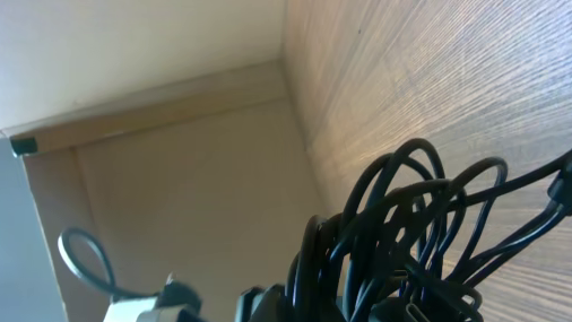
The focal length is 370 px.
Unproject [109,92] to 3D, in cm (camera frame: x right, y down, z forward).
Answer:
(-45.3, -17.6, 96.1)

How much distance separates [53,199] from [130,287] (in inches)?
12.14

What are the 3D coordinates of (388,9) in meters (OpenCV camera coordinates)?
(0.105, -0.155, 0.375)

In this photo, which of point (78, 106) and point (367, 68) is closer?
point (367, 68)

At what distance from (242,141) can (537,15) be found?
85.9cm

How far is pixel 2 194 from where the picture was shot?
3.621 feet

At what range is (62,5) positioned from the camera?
630mm

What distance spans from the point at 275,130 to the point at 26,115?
0.631 meters

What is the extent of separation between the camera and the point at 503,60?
24.1 centimetres

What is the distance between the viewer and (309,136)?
94.3 centimetres

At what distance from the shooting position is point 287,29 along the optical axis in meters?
0.846

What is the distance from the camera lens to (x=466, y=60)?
27.8 centimetres

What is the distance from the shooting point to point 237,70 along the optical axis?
105.0cm

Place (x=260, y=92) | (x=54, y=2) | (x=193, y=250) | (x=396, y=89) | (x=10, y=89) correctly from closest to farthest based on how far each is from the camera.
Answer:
1. (x=396, y=89)
2. (x=54, y=2)
3. (x=10, y=89)
4. (x=193, y=250)
5. (x=260, y=92)

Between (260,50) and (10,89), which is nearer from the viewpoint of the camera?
(10,89)

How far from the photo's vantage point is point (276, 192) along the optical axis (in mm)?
1011

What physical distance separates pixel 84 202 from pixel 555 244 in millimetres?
1033

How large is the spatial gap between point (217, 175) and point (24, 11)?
538mm

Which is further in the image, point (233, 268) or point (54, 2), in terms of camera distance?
point (233, 268)

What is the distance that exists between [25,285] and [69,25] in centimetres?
80.2

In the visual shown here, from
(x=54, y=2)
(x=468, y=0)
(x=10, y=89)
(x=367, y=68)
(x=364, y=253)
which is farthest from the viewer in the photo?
(x=10, y=89)

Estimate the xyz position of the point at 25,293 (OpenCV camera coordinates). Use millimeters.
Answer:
(-750, 382, 1065)

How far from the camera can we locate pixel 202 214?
992 mm
